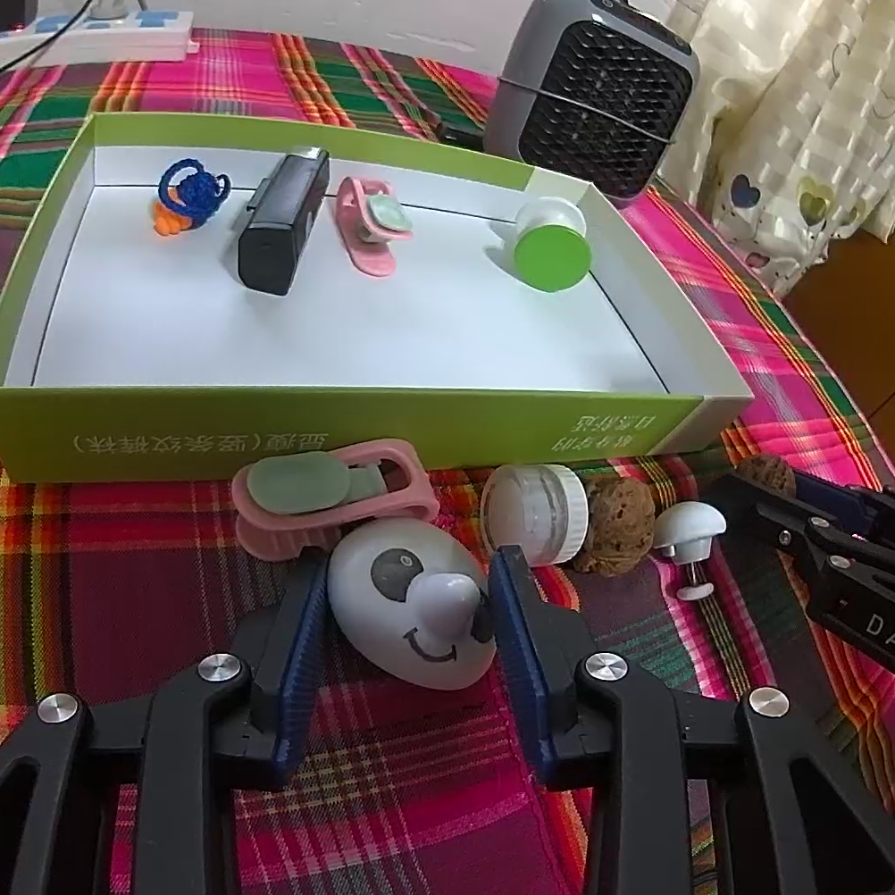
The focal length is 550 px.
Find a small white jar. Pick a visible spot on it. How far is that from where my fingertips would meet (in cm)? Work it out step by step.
Where the fingertips would meet: pixel (408, 565), depth ≈ 13.1 cm
Small white jar: pixel (537, 517), depth ≈ 12.7 cm
Ahead = object depth − fingertip depth = 12.7 − 13.1 = -0.4 cm
Right of the fingertips ≈ 3.1 cm
Down from the fingertips ≈ -1.2 cm
Total distance = √(ahead² + right² + down²) = √((-0.4)² + 3.1² + (-1.2)²) = 3.3 cm
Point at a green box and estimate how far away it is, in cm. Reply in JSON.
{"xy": [355, 432], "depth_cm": 12.8}
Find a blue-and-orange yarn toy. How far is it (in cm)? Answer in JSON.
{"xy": [189, 194], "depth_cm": 17.6}
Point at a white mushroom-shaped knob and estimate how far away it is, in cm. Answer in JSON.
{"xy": [686, 533], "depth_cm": 14.8}
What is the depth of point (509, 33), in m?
0.513
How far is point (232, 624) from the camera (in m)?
0.112
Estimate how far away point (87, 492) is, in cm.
11.7
